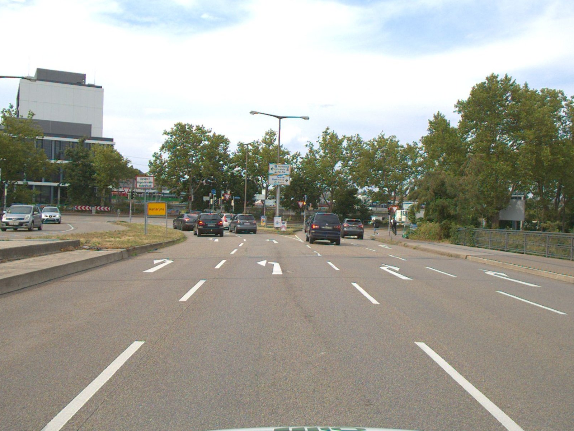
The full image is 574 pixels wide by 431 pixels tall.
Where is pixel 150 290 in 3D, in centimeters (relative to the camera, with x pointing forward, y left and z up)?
(1079, 254, -133)

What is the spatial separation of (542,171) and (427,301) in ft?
234

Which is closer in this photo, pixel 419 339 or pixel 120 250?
pixel 419 339

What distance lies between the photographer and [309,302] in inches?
382

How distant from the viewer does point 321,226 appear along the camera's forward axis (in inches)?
1248

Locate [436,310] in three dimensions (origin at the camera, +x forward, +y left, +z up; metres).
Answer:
(9.41, -2.42, -1.47)

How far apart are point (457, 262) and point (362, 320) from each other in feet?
45.6

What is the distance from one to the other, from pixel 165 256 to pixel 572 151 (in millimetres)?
68855

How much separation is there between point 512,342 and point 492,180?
72510mm

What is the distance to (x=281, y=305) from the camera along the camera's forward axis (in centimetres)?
943

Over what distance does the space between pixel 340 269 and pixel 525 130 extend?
6651 cm

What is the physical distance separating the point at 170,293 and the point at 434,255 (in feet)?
58.4

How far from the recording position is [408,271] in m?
16.5

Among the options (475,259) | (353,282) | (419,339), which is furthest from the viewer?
(475,259)

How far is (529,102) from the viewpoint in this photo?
75322 millimetres

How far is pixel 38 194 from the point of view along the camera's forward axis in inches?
3065

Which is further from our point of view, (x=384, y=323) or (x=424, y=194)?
(x=424, y=194)

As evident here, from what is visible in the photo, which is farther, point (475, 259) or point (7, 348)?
point (475, 259)

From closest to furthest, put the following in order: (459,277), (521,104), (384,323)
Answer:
1. (384,323)
2. (459,277)
3. (521,104)

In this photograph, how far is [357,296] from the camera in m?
10.5

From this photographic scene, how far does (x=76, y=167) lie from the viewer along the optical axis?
7948 centimetres

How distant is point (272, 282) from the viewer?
1240cm

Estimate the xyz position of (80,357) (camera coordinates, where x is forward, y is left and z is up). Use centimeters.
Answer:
(591, 210, -138)
